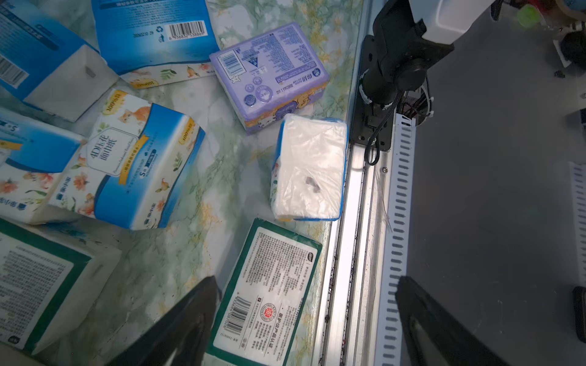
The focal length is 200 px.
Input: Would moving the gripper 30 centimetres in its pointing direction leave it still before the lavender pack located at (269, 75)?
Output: No
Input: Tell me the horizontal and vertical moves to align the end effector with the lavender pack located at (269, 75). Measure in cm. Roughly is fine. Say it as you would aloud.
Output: Four centimetres to the left and seven centimetres up
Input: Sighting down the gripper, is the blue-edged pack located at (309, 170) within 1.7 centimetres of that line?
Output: Yes
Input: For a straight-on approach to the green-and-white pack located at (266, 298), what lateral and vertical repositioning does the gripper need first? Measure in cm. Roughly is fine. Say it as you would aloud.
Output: Four centimetres to the left and fourteen centimetres down
